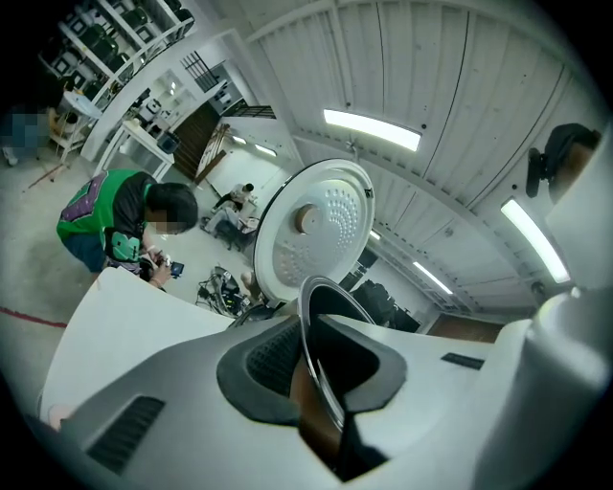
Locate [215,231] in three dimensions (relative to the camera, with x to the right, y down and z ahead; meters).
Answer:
(-1.807, -0.261, 2.525)

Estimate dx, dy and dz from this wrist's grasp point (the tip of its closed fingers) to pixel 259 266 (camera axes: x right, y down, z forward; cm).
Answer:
(-6.6, -2.7, 5.5)

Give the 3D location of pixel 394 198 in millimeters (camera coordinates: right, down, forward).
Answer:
(1632, -873, 2435)

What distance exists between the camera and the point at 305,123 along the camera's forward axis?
239.9 cm

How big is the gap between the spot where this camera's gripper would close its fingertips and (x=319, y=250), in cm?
15.0

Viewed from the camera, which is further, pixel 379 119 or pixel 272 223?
pixel 379 119

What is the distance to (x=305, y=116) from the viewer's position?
2204 mm

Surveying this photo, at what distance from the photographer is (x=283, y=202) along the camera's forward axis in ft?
0.490

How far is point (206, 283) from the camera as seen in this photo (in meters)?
1.359

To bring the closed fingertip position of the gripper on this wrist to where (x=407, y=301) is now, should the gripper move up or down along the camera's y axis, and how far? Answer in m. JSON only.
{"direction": "down", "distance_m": 1.786}

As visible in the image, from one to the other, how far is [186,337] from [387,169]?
8.197 feet

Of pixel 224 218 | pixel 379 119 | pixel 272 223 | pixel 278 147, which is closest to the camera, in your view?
pixel 272 223

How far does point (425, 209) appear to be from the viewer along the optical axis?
1.983 metres

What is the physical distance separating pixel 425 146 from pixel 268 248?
212.3 cm

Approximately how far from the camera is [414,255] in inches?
122.81

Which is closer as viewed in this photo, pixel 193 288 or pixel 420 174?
pixel 193 288

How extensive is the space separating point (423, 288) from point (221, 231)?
224.85 inches

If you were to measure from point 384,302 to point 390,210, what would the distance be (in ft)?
7.783

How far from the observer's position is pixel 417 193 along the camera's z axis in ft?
6.259

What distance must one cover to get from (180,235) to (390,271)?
529.7 cm

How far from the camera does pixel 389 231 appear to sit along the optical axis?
3454 millimetres

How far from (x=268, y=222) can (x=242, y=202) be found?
355.2 centimetres

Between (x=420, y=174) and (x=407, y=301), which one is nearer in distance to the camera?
(x=420, y=174)

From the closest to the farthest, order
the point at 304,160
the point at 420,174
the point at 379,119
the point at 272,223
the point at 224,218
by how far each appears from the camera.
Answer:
1. the point at 272,223
2. the point at 379,119
3. the point at 420,174
4. the point at 224,218
5. the point at 304,160

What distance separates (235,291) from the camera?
152.6 cm

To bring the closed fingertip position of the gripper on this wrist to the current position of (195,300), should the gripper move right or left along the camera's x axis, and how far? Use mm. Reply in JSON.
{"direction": "left", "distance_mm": 1083}

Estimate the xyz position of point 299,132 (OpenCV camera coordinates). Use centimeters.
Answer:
(-18.5, -240.6, 263.9)
